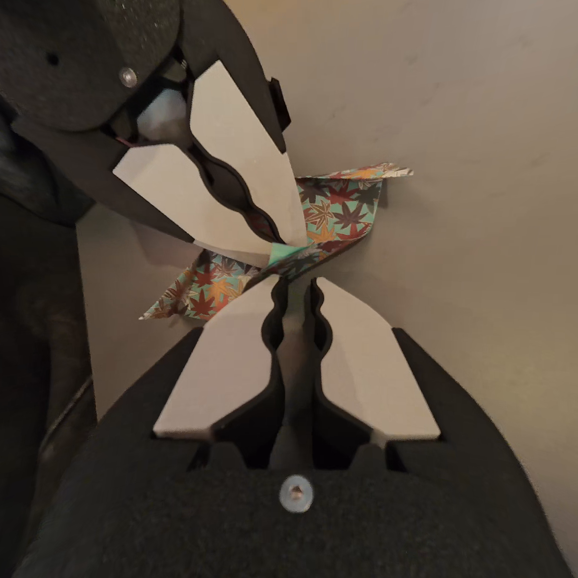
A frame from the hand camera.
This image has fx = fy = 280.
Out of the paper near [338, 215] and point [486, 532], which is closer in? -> I'd say point [486, 532].
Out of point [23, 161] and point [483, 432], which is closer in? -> I'd say point [483, 432].
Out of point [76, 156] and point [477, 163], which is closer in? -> I'd say point [76, 156].
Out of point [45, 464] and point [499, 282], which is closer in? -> I'd say point [499, 282].
